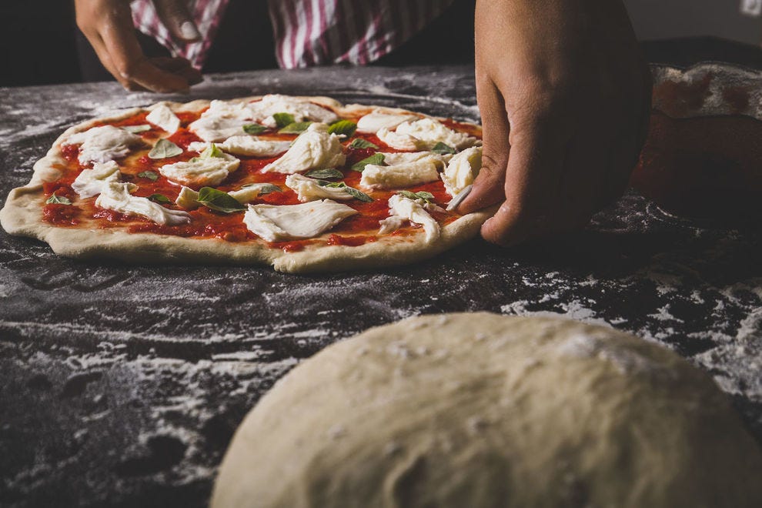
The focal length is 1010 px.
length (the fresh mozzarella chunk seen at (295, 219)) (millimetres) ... 69
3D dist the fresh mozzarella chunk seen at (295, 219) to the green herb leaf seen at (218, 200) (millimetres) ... 55
